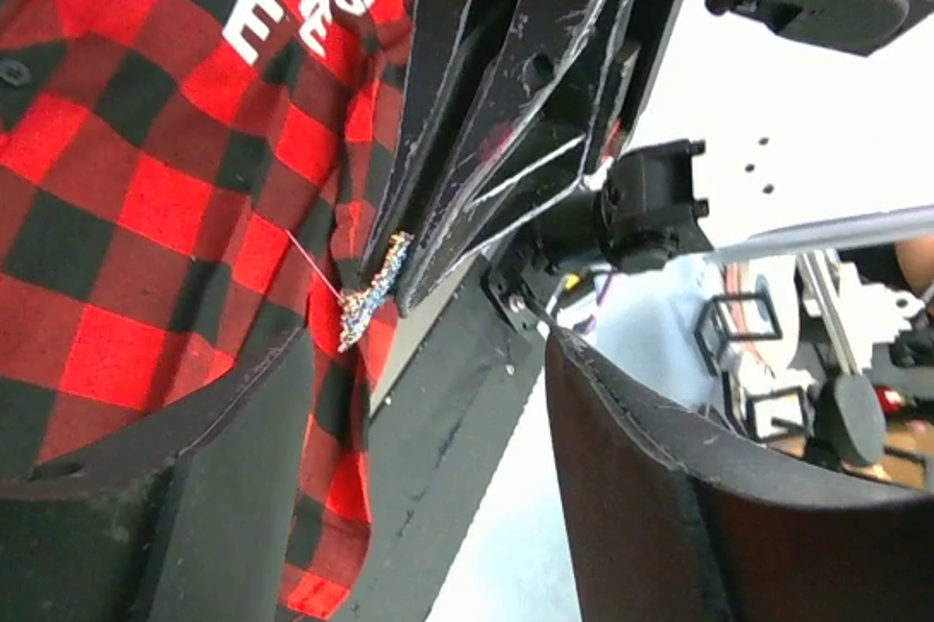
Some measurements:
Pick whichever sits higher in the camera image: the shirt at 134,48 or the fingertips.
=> the shirt at 134,48
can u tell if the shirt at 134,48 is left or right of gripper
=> left
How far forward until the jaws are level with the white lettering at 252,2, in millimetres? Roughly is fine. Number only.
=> 252
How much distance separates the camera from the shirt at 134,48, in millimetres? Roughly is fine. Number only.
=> 313
